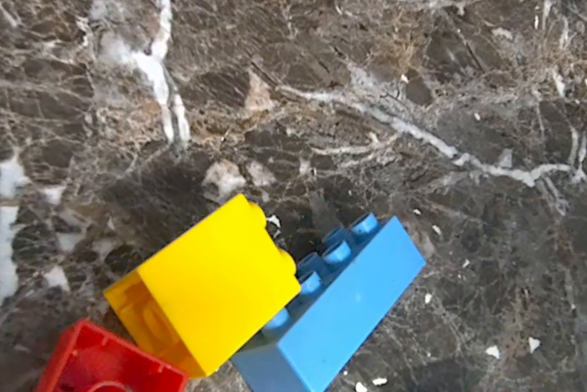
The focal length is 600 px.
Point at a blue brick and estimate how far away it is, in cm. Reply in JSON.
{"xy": [356, 278], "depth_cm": 18.7}
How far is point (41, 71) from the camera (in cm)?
18.0
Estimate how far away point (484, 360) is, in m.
0.256
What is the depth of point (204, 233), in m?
0.163
